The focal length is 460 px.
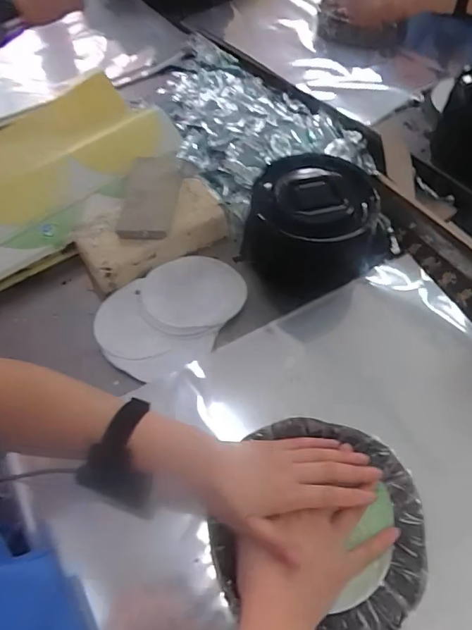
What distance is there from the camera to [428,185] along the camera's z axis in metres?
0.661

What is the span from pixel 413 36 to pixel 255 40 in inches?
14.45

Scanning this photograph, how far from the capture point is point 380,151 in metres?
0.764

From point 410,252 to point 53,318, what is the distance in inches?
19.52

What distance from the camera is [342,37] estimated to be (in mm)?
1002

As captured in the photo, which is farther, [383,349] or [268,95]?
[268,95]

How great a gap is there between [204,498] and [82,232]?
400mm

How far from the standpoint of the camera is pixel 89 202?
0.690 metres

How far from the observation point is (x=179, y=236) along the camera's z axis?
0.634 metres

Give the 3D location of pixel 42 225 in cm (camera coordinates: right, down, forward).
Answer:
(-28.1, -13.0, 66.1)

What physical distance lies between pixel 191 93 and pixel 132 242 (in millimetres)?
420

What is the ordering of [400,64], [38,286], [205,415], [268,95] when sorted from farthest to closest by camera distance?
[400,64], [268,95], [38,286], [205,415]

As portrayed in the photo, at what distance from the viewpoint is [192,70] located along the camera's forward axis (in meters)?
0.947

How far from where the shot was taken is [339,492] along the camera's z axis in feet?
1.354

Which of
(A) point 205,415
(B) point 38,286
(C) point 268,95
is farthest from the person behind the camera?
(C) point 268,95

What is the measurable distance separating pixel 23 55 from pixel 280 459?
1350 millimetres

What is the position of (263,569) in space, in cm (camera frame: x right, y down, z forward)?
(2.2, 21.0, 37.7)

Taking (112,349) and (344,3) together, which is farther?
(344,3)

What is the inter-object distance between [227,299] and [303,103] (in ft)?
1.423

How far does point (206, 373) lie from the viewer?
1.864ft

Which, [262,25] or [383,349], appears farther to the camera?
[262,25]

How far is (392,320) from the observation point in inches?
22.49

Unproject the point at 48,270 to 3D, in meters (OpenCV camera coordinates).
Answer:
(-0.271, -0.064, 0.657)
